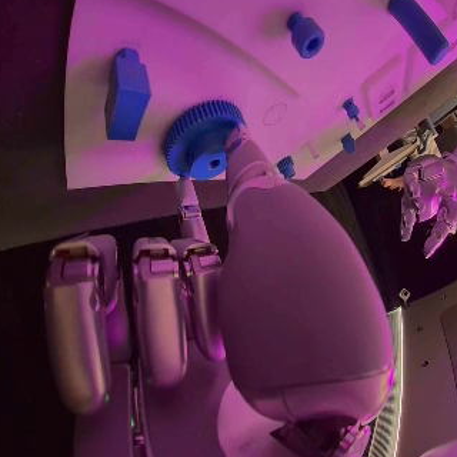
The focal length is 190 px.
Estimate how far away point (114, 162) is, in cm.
11.2
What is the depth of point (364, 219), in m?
2.512
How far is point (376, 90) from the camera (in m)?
0.157
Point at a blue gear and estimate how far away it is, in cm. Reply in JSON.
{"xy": [199, 140], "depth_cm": 11.4}
